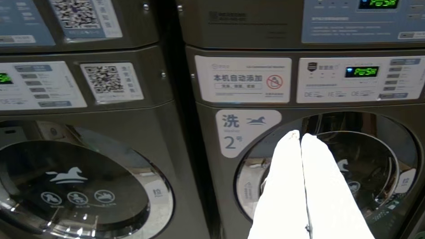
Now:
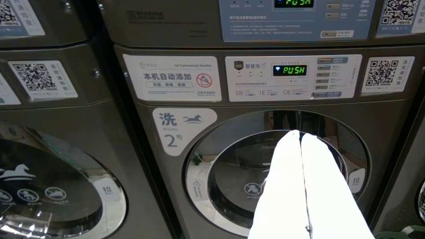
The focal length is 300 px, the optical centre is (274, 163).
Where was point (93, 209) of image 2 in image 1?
[137, 210]
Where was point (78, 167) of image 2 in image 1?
[131, 170]
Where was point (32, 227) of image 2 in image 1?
[80, 231]
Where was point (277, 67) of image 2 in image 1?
[349, 69]
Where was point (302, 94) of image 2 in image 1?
[370, 95]
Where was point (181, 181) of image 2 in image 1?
[232, 182]
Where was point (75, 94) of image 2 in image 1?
[141, 96]
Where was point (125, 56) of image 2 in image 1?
[197, 57]
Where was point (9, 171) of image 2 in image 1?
[62, 174]
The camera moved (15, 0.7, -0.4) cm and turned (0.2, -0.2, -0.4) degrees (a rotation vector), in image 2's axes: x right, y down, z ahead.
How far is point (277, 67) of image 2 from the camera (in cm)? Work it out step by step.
Same point in image 1: (349, 69)
Lens distortion: small
With the camera's turn undone = (349, 69) rotated by (-0.2, 0.2, 0.4) degrees = (351, 71)
Shift in x = 351 − 277 = 74 px
Pixels from centre = 351 − 274 = 77 px
Depth = (focal length × move right − pixels from centre × move ahead) / shift = (300 × 15 − 77 × (-0.4)) / 74 = (4500 − (-30.8)) / 74 = 4530.8 / 74 = 61.2 cm
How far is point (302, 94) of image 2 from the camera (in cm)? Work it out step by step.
Same point in image 1: (370, 95)
Lens distortion: small
With the camera's turn undone = (370, 95) rotated by (-0.2, 0.2, 0.4) degrees = (372, 97)
Shift in x = 372 − 302 = 70 px
Pixels from centre = 372 − 274 = 98 px
Depth = (focal length × move right − pixels from centre × move ahead) / shift = (300 × 15 − 98 × (-0.4)) / 70 = (4500 − (-39.2)) / 70 = 4539.2 / 70 = 64.8 cm
